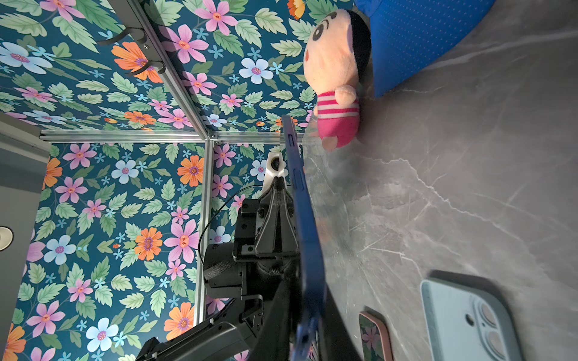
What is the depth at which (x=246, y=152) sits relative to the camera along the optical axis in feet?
2.854

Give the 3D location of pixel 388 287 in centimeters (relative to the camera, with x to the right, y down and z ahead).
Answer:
(11.5, 14.2, 27.0)

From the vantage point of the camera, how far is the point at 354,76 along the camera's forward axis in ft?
0.955

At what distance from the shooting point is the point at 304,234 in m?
0.083

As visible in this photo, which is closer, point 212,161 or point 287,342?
point 287,342

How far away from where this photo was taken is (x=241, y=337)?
12.06 inches

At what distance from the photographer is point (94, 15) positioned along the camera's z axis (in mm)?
375

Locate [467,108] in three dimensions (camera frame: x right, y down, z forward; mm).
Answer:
(131, -49, 160)

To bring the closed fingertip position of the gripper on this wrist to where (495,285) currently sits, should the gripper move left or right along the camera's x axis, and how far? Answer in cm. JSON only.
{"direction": "right", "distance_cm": 13.9}

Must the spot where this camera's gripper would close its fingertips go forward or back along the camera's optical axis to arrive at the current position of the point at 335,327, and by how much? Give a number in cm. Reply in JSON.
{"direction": "back", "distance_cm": 2.8}

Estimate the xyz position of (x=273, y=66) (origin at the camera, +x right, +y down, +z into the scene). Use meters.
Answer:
(-0.074, -0.262, 0.521)

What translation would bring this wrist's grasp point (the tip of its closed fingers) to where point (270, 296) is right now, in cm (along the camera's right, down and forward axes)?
(-4.6, 11.8, 20.4)

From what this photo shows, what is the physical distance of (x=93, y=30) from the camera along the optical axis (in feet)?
1.314

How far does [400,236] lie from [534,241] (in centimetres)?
12.9

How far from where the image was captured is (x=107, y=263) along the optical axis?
69.6 cm

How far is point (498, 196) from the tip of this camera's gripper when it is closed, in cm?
14.9

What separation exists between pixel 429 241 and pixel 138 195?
36.55 inches

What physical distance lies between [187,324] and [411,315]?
774 millimetres

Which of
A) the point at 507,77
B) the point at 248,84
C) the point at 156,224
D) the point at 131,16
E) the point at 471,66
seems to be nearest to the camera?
the point at 507,77

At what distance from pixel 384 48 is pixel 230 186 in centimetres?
74.4

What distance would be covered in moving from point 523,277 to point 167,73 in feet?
2.106

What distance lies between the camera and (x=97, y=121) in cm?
69.3

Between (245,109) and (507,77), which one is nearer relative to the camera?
(507,77)

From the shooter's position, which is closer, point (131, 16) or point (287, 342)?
point (287, 342)

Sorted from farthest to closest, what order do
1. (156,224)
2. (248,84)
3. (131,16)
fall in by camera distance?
(156,224)
(248,84)
(131,16)

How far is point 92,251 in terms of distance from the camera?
2.284 ft

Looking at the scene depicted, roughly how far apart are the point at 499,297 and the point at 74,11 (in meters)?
0.695
